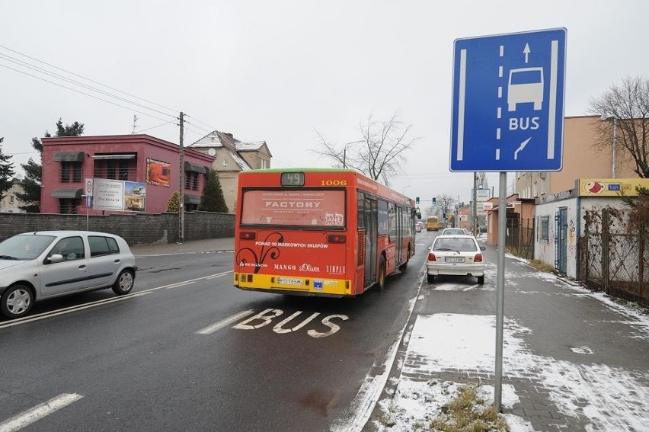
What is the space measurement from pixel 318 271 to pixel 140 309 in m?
3.70

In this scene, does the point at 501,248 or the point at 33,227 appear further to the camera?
the point at 33,227

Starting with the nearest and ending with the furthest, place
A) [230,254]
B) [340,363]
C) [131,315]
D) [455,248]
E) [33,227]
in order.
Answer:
[340,363] → [131,315] → [455,248] → [33,227] → [230,254]

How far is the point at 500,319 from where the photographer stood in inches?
150

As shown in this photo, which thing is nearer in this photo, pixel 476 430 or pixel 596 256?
pixel 476 430

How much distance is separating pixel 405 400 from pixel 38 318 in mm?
6797

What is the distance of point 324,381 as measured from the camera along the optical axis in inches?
195

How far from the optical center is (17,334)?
645cm

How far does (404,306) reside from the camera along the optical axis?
9.48m

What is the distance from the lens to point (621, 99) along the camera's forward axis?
102ft

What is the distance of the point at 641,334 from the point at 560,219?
29.8 ft

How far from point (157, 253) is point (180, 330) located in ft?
58.2

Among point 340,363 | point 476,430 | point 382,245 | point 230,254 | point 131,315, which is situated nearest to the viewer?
point 476,430

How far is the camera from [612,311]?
873 cm

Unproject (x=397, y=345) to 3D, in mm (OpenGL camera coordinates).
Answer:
(1077, -1918, -6215)

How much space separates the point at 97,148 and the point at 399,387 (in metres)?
36.7

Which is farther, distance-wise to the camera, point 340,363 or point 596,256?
point 596,256

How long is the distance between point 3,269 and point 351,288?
6.21 m

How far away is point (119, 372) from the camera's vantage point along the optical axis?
504cm

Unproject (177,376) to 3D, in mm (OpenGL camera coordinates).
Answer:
(-1748, -1897, -4977)

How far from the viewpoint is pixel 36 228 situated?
20.5 meters

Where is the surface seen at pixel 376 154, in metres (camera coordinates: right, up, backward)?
(5.56, 6.57, -44.72)

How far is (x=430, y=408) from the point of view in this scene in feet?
13.3
